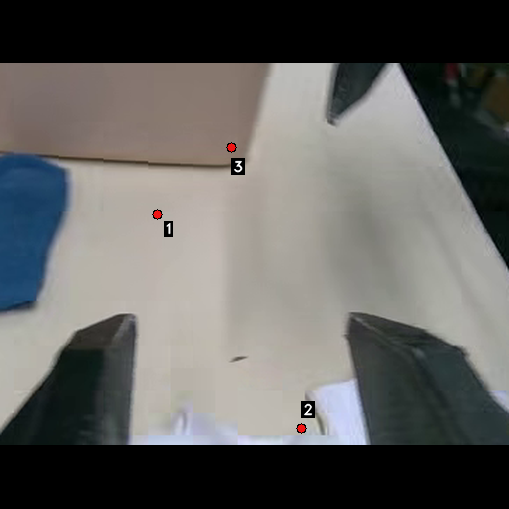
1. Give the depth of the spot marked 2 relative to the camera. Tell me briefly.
Looking through the camera, the spot marked 2 is about 0.239 metres away.
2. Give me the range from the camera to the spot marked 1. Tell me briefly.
The estimated depth of the spot marked 1 from the camera is 0.363 metres.
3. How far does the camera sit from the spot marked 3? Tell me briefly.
From where the picture was taken, the spot marked 3 is about 0.403 metres away.
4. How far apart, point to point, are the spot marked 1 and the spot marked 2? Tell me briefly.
The spot marked 2 lies at a distance from the spot marked 1 of about 0.182 metres.
